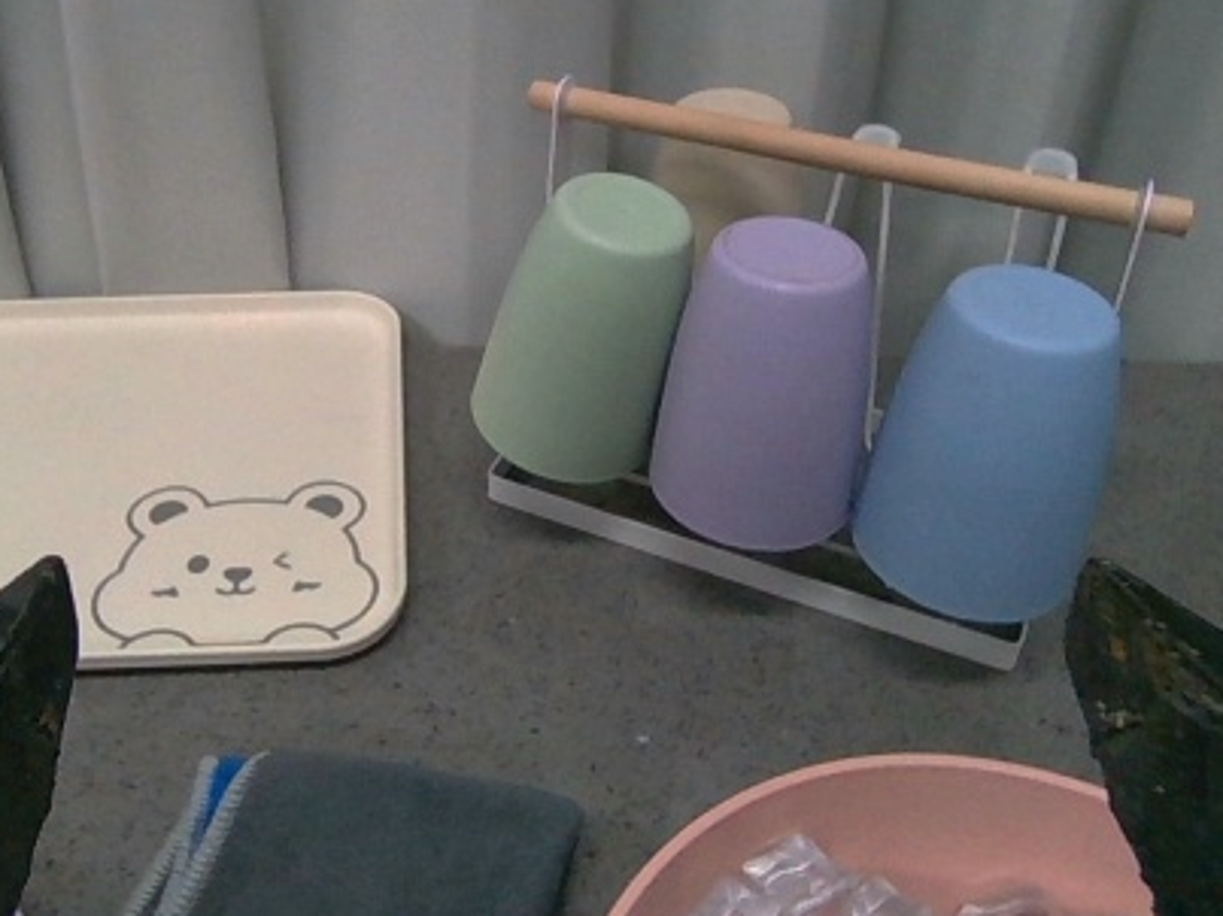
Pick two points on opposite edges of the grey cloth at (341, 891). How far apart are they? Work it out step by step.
Physical size ≈ 13.4 cm
Opposite edges: (132, 891), (562, 891)
Size in the image = 562 - 132 = 430 px
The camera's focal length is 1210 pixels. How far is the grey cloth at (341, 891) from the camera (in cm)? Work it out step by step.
Distance from the camera = focal length × physical size / size in the image = 1210 × 13.4 / 430 = 37.7 cm
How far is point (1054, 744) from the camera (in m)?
0.43
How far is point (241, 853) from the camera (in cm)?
37.5
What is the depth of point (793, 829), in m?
0.34
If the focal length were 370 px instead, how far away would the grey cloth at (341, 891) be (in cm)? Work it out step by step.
Distance from the camera = focal length × physical size / size in the image = 370 × 13.4 / 430 = 11.5 cm
